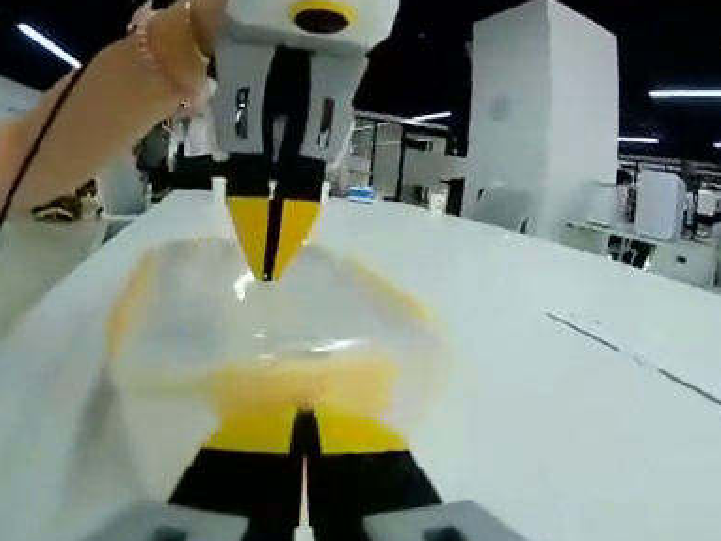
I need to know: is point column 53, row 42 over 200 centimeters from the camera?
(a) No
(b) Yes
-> (b) Yes
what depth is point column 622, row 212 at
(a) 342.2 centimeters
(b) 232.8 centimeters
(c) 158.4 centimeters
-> (b) 232.8 centimeters
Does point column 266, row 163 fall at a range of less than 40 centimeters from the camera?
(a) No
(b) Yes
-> (b) Yes
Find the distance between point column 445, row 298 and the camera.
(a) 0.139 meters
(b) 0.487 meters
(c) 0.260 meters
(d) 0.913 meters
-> (b) 0.487 meters
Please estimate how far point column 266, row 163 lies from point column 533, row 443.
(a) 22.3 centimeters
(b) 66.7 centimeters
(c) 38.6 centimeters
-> (a) 22.3 centimeters
